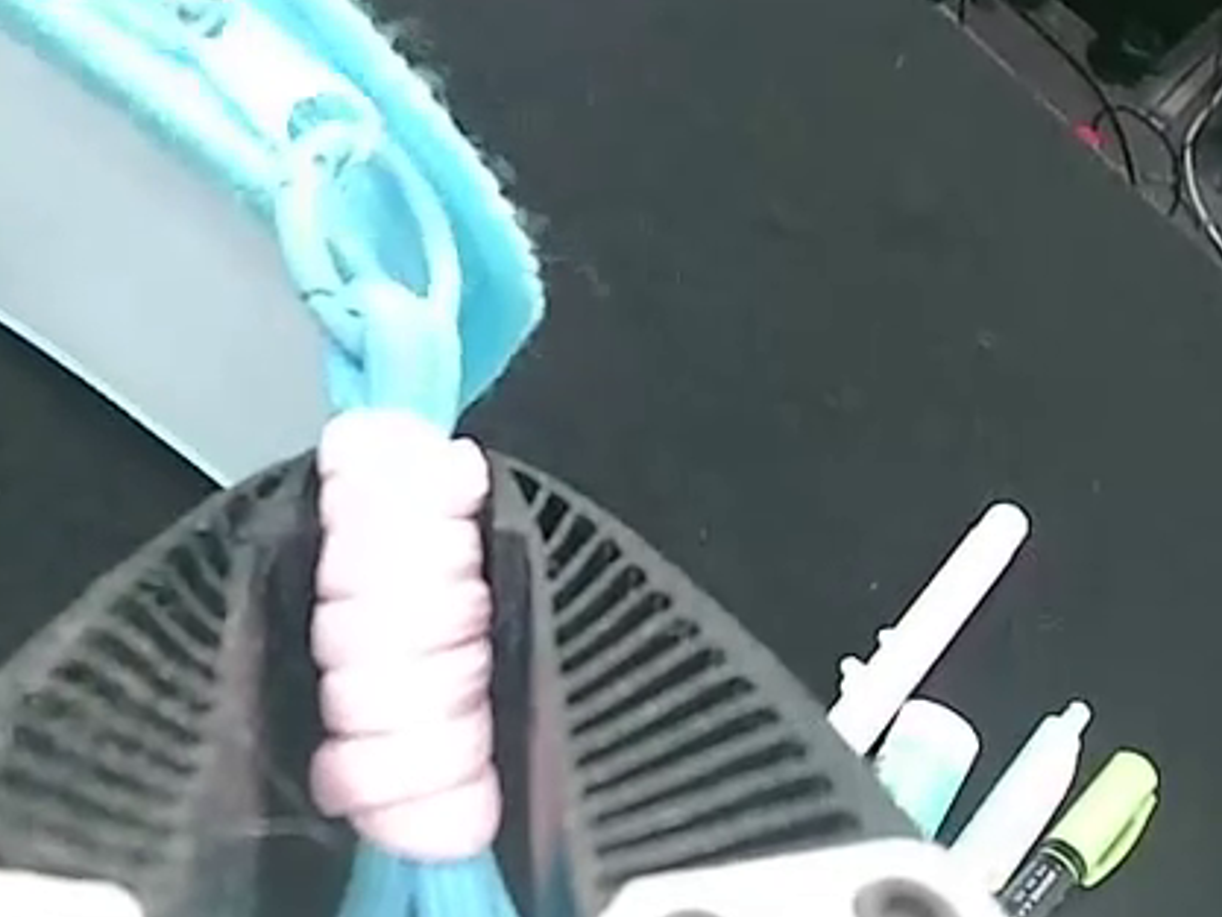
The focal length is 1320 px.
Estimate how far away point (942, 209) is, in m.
0.419
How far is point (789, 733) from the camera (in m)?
0.094
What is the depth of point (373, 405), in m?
0.130
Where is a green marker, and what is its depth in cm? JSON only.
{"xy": [1094, 839], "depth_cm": 33.2}
